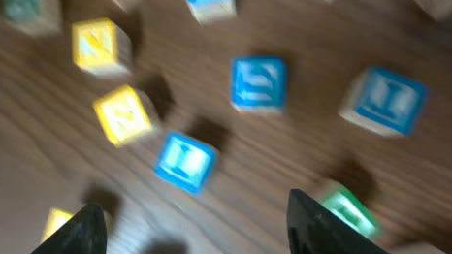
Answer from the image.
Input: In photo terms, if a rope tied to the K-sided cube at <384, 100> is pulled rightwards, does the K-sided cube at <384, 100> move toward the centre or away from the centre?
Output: Away from the centre
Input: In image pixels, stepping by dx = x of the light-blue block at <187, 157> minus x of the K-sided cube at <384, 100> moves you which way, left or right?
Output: Left
